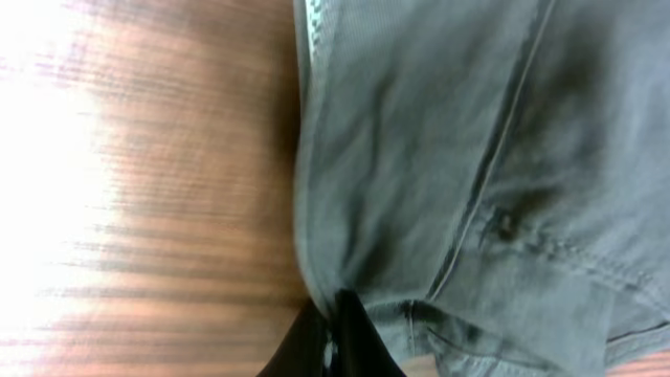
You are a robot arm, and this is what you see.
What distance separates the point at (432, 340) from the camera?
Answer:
about 11.3 cm
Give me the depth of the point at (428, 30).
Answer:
about 7.2 cm
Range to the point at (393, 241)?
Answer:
about 9.2 cm
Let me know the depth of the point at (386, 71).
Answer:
about 7.4 cm
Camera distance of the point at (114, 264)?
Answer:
about 7.4 cm
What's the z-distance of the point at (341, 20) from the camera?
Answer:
about 6.6 cm
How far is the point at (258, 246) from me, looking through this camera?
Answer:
about 8.3 cm
